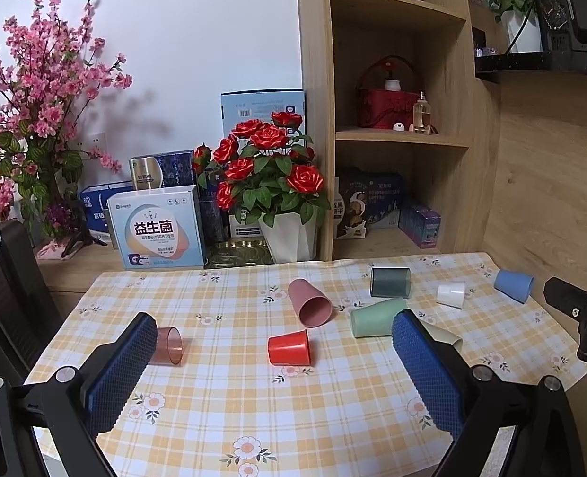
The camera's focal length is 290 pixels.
Depth to the red cup at (x=289, y=348), please.
The red cup at (x=289, y=348) sits about 45.4 centimeters away.
Depth to pixel (x=227, y=205), please.
Pixel (x=227, y=205) sits about 68.4 centimeters away.
Depth to pixel (x=109, y=125), please.
Pixel (x=109, y=125) sits about 88.9 centimeters away.
Depth to the green cup at (x=374, y=317), please.
The green cup at (x=374, y=317) sits about 51.5 centimeters away.
Depth to the yellow checked tablecloth at (x=275, y=407), please.
The yellow checked tablecloth at (x=275, y=407) sits about 39.7 centimeters away.
Depth to pixel (x=41, y=267), please.
Pixel (x=41, y=267) sits about 79.1 centimeters away.
